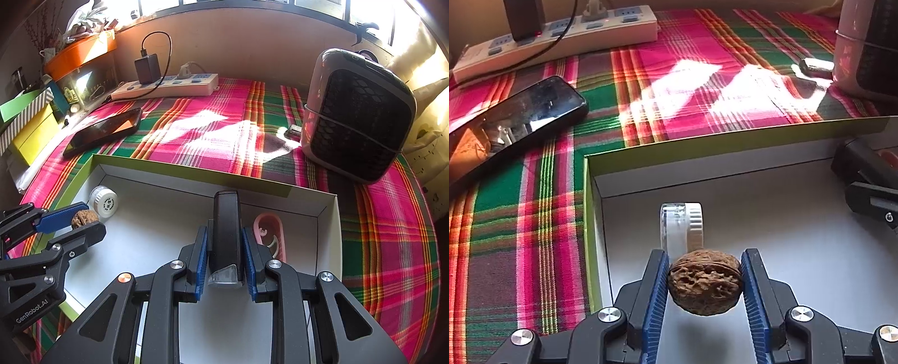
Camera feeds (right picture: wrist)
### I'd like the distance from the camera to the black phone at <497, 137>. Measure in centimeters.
The black phone at <497, 137> appears at a camera distance of 19.5 centimetres.

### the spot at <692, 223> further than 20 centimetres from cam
No.

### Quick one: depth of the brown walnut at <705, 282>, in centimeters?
From where the picture was taken, the brown walnut at <705, 282> is about 10.2 centimetres away.

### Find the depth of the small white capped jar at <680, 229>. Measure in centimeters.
Looking through the camera, the small white capped jar at <680, 229> is about 12.6 centimetres away.

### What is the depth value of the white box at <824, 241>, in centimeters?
The white box at <824, 241> lies at roughly 14.7 centimetres from the camera.

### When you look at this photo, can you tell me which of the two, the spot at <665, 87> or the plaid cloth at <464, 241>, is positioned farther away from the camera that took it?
Of the spot at <665, 87> and the plaid cloth at <464, 241>, the more remote from the camera is the spot at <665, 87>.

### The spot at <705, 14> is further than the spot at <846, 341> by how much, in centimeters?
The depth of the spot at <705, 14> exceeds that of the spot at <846, 341> by 32.0 centimetres.

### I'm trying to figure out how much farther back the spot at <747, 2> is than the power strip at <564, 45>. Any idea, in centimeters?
Along the optical axis, the spot at <747, 2> lies beyond the power strip at <564, 45> by 13.7 centimetres.

